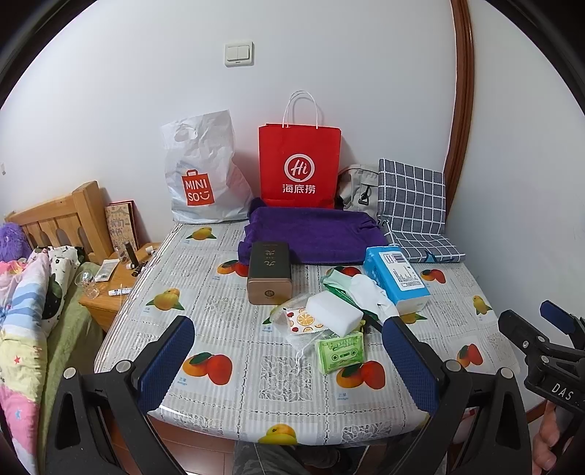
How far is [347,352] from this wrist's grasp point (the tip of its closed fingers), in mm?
223

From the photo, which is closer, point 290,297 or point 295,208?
point 290,297

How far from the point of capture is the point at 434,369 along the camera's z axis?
6.3 centimetres

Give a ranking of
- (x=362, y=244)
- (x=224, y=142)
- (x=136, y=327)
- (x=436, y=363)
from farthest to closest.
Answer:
(x=362, y=244) → (x=224, y=142) → (x=136, y=327) → (x=436, y=363)

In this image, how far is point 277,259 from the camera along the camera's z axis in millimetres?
433

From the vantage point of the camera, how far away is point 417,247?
0.550m

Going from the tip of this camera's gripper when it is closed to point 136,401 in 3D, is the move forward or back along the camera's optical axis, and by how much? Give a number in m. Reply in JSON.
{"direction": "back", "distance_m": 0.079}

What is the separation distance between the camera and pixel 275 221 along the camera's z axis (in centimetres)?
63.9

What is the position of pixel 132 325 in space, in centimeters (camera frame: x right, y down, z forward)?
(-30.8, 14.1, 34.7)

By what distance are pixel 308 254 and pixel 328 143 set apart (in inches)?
12.56

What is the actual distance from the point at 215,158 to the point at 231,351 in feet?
1.456

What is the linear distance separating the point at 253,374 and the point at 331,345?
127 mm

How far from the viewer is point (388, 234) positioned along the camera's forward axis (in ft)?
1.856

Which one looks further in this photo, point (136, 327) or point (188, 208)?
point (188, 208)

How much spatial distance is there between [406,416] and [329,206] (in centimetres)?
59.1

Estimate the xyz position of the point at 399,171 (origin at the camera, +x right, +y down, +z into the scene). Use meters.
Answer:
(0.329, -0.245, 0.580)

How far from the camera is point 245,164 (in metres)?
0.706

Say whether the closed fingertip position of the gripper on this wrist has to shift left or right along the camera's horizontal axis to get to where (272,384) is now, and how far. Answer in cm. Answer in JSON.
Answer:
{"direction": "left", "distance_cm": 2.4}

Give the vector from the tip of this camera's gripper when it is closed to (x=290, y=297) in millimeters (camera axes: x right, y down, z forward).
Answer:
(4, 46, 283)

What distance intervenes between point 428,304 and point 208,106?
83.4 cm

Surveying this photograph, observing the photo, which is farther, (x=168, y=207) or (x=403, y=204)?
(x=168, y=207)

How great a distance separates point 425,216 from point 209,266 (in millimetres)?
646

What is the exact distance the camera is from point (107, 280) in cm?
64.9

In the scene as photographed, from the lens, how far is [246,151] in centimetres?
68.1

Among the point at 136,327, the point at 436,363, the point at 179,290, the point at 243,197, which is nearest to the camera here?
the point at 436,363

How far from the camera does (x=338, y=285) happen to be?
429mm

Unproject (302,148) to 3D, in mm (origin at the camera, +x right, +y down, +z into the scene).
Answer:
(38, -289, 571)
